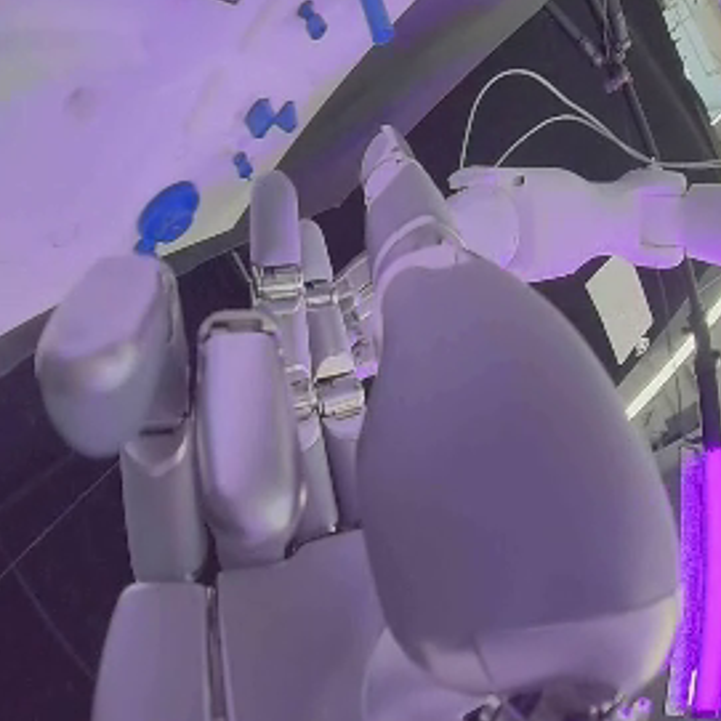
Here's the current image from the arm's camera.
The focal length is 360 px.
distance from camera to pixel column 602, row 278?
The depth is 977 mm.
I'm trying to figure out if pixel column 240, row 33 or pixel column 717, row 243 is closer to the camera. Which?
Pixel column 240, row 33 is closest.
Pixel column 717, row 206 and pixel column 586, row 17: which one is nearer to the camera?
Pixel column 717, row 206.
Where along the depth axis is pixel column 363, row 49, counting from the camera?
295 mm from the camera.
